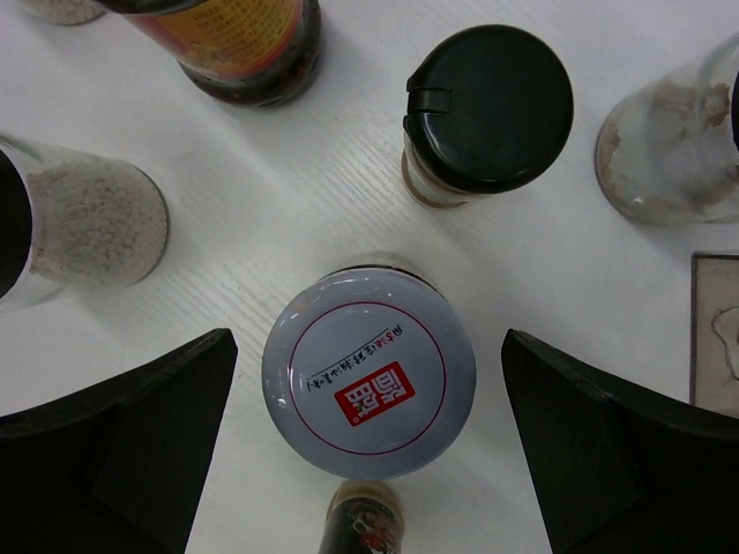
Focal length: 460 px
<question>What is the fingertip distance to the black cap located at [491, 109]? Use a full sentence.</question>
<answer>From the fingertips, the distance to the black cap located at [491, 109] comes to 7.9 cm.</answer>
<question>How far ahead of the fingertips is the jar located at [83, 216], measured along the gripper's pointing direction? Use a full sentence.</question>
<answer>Along the gripper's pointing direction, the jar located at [83, 216] lies ahead of the fingertips by 4.0 cm.</answer>
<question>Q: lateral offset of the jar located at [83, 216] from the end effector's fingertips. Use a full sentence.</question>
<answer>To be in line with the jar located at [83, 216], the fingertips should slide 10.2 cm to the left.</answer>
